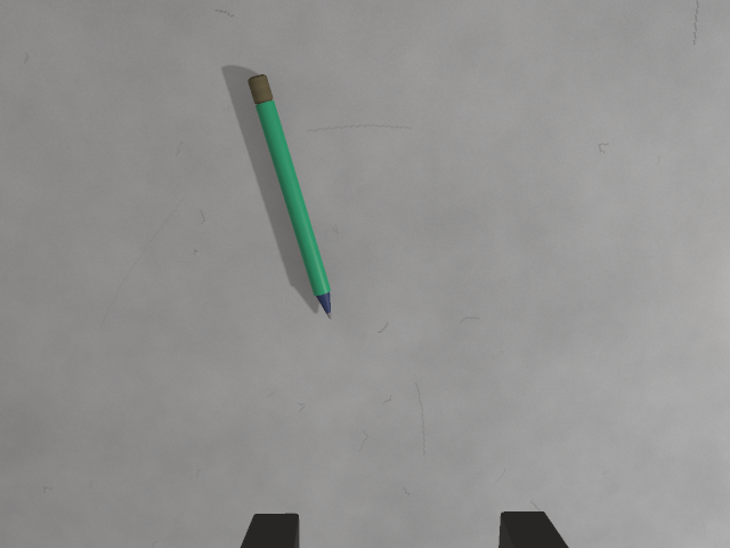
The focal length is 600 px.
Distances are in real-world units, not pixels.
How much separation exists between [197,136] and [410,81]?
0.10m

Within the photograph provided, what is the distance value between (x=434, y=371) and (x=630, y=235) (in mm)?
115

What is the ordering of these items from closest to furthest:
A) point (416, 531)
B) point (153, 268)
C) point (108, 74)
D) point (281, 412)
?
point (108, 74), point (153, 268), point (281, 412), point (416, 531)

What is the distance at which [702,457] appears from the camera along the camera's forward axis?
1.043ft

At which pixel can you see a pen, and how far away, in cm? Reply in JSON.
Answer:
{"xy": [290, 188], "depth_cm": 26.4}

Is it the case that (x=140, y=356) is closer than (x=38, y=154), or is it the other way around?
(x=38, y=154)

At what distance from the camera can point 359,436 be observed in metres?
0.31

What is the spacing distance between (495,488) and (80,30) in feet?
0.97

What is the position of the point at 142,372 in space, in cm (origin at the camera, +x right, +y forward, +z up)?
(-10.9, 29.2, -4.8)

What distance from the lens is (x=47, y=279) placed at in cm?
27.8

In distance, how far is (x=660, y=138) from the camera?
274 mm

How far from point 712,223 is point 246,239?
0.22 meters

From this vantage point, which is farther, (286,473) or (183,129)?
(286,473)

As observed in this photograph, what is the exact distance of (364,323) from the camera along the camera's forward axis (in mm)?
290

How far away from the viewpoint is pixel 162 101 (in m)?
0.26

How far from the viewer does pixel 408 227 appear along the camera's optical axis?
280 millimetres

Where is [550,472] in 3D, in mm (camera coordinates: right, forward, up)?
(98, 316, -105)

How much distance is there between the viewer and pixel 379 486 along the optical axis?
314 millimetres
